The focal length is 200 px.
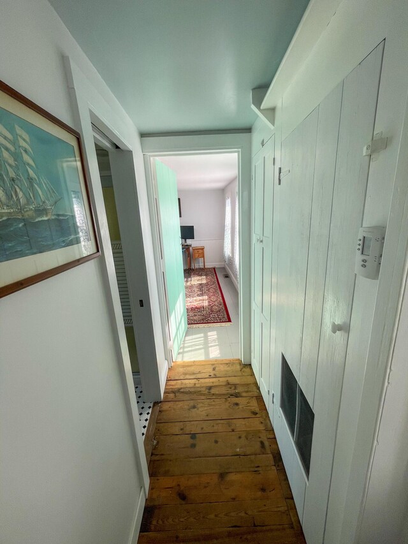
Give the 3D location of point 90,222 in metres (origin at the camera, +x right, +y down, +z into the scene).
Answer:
(-0.44, -0.20, 0.79)

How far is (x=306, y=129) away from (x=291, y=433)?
1.62m

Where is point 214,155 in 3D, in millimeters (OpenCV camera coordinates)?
(145, -1599, 2756)

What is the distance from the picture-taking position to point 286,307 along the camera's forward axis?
1170mm

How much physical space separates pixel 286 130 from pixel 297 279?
2.67ft

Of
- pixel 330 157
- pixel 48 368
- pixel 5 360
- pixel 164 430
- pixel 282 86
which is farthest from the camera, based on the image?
pixel 164 430

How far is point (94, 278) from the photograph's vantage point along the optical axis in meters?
0.82

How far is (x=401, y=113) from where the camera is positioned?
1.47ft

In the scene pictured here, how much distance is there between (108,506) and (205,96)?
212 centimetres

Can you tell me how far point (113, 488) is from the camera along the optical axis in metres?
0.88

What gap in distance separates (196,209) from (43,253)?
6096 millimetres

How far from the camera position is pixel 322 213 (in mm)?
774

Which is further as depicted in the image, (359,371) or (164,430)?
(164,430)

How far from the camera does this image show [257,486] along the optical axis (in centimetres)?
122

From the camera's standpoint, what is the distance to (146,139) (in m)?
1.74

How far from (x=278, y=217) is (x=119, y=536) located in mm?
1768

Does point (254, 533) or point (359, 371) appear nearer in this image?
point (359, 371)

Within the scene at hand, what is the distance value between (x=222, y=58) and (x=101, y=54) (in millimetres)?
542

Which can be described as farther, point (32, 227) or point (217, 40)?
point (217, 40)

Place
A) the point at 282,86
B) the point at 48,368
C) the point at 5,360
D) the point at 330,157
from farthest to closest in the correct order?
the point at 282,86 > the point at 330,157 > the point at 48,368 > the point at 5,360

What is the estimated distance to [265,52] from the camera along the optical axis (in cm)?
92

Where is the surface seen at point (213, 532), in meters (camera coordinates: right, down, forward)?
(0.05, 1.38, 1.06)

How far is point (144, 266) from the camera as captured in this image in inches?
63.4
